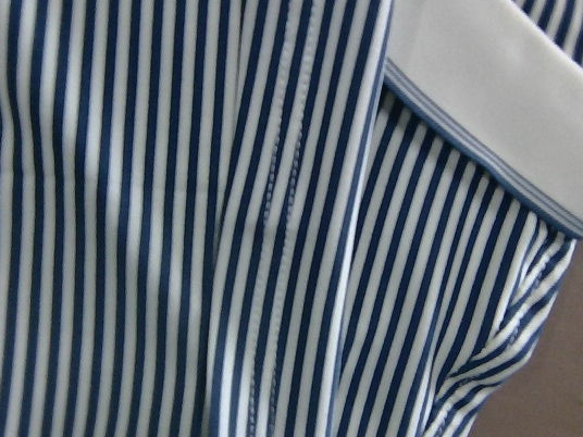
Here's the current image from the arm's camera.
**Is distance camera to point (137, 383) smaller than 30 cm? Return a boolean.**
true

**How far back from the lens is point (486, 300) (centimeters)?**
15.9

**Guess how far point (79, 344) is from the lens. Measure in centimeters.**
15.1

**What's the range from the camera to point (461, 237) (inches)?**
6.2

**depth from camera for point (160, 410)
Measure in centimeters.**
15.5

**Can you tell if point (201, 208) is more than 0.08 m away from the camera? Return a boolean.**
true

